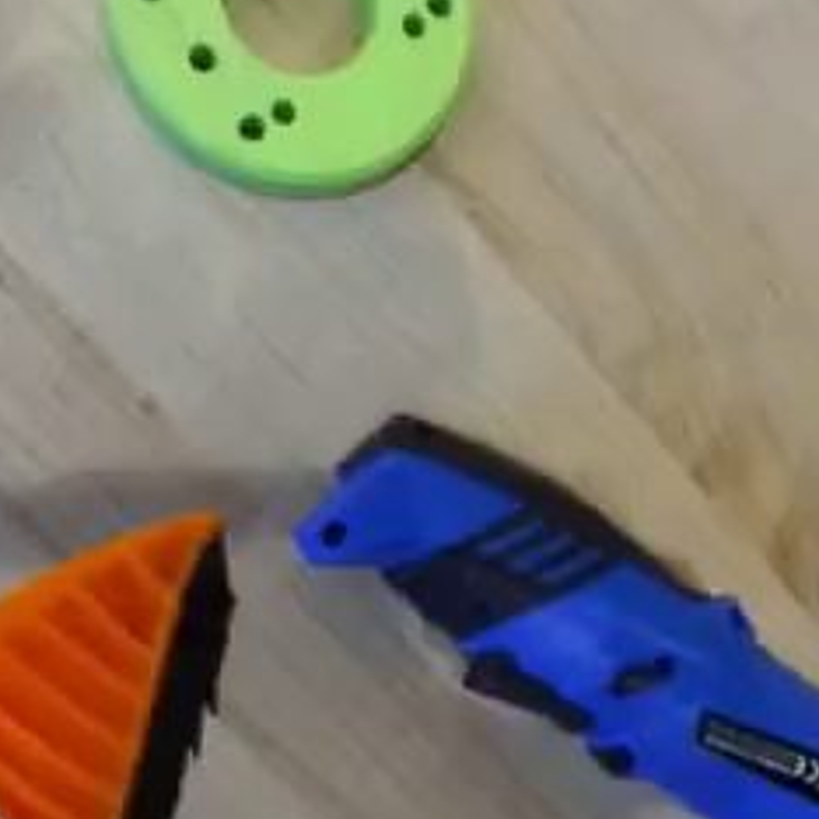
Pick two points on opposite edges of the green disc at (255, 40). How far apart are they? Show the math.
Physical span ≈ 8.5 cm
Endpoints: (113, 40), (470, 40)
Apparent span = 470 - 113 = 357 px
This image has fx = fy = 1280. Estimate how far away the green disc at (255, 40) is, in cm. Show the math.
Depth = focal length × physical span / apparent span = 1280 × 8.5 / 357 = 30.5 cm
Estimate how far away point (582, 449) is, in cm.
35.1
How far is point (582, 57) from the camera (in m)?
0.348
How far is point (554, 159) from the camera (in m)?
0.346
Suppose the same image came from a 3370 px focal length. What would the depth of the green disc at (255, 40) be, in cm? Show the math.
Depth = focal length × physical span / apparent span = 3370 × 8.5 / 357 = 80.2 cm
